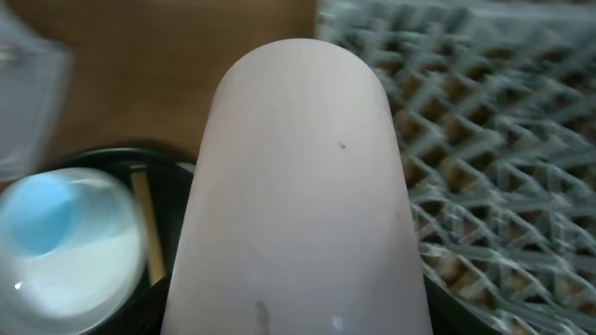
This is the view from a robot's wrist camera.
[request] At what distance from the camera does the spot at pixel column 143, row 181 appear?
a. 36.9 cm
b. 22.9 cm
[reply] a
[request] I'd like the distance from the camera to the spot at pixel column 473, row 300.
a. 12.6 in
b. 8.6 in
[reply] a
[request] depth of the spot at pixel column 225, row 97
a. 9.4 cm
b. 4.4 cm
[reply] a
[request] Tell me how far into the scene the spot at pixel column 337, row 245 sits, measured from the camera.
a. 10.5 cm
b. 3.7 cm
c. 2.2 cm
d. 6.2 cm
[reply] d
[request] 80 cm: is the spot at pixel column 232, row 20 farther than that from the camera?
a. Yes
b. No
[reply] b
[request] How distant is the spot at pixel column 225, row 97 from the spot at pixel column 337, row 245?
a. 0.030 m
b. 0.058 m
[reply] b
